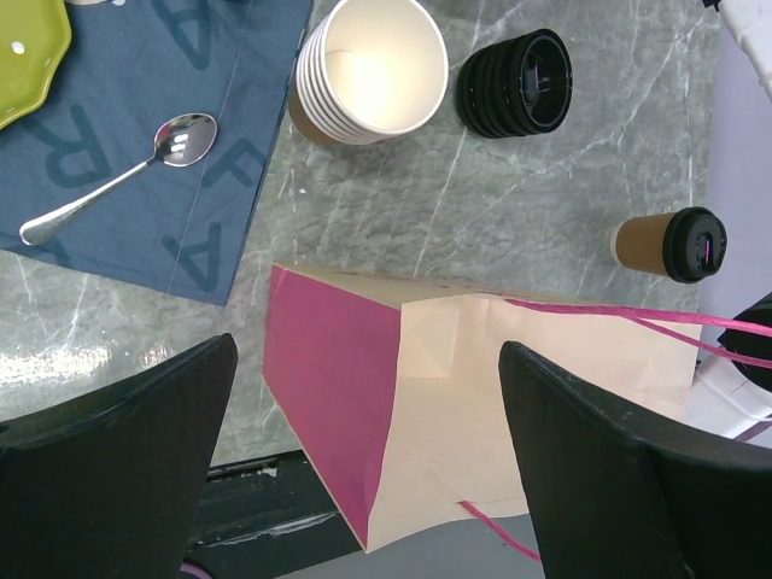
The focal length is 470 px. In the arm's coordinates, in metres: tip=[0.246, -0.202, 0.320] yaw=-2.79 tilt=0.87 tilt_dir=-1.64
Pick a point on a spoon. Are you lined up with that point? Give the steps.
Spoon: at (183, 138)
Spot straight below the gripper: (230, 278)
Offset right in the image ≈ -0.037 m
Offset up in the image ≈ 0.116 m
Image right, in the arm's axes = (cos(yaw), sin(yaw)) = (cos(-2.79), sin(-2.79)) = (-0.939, -0.344)
Image up, in the arm's axes = (-sin(yaw), cos(yaw)) = (0.344, -0.939)
Move = offset right × image right + offset up × image up = -0.037 × (-0.939, -0.344) + 0.116 × (0.344, -0.939) = (0.075, -0.096) m
Target = tip + move = (0.246, -0.202) + (0.075, -0.096) = (0.321, -0.298) m
Distance to move = √(0.075² + (-0.096)²) = 0.122 m
Lined up (within 0.02 m)? 0.122 ≥ 0.02, so no
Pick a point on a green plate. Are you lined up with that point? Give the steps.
Green plate: at (36, 33)
Spot straight below the gripper: (230, 278)
Offset right in the image ≈ -0.133 m
Offset up in the image ≈ 0.181 m
Image right, in the arm's axes = (cos(yaw), sin(yaw)) = (cos(-2.79), sin(-2.79)) = (-0.939, -0.344)
Image up, in the arm's axes = (-sin(yaw), cos(yaw)) = (0.344, -0.939)
Move = offset right × image right + offset up × image up = -0.133 × (-0.939, -0.344) + 0.181 × (0.344, -0.939) = (0.187, -0.124) m
Target = tip + move = (0.246, -0.202) + (0.187, -0.124) = (0.433, -0.326) m
Distance to move = √(0.187² + (-0.124)²) = 0.224 m
Lined up (within 0.02 m)? 0.224 ≥ 0.02, so no
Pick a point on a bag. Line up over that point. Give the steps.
Bag: at (381, 362)
Spot straight below the gripper: (230, 278)
Offset right in the image ≈ 0.029 m
Offset up in the image ≈ -0.019 m
Image right, in the arm's axes = (cos(yaw), sin(yaw)) = (cos(-2.79), sin(-2.79)) = (-0.939, -0.344)
Image up, in the arm's axes = (-sin(yaw), cos(yaw)) = (0.344, -0.939)
Move = offset right × image right + offset up × image up = 0.029 × (-0.939, -0.344) + (-0.019) × (0.344, -0.939) = (-0.034, 0.008) m
Target = tip + move = (0.246, -0.202) + (-0.034, 0.008) = (0.212, -0.194) m
Distance to move = √((-0.034)² + 0.008²) = 0.035 m
Lined up already (within 0.02 m)? 0.035 ≥ 0.02, so no
